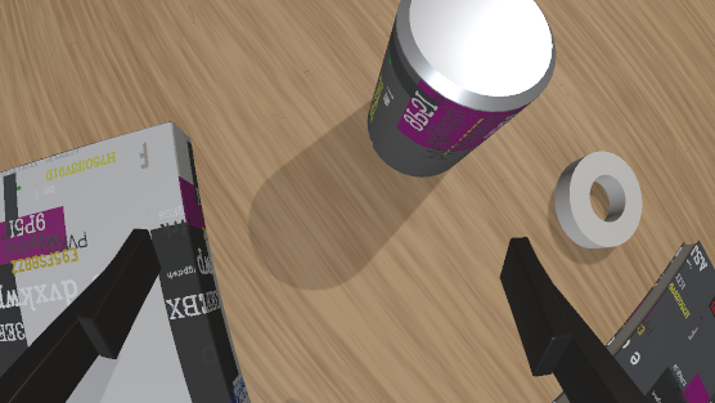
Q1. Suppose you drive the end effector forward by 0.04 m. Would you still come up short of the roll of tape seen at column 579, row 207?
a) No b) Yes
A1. b

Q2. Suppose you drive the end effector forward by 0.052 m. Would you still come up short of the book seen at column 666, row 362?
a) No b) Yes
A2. a

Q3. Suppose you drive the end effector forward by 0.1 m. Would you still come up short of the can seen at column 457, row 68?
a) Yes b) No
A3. b

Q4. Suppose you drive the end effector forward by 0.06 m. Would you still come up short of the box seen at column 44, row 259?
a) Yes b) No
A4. b

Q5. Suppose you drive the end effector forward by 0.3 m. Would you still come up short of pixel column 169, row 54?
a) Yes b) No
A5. b

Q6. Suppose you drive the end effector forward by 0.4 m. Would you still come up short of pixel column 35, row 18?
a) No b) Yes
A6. a

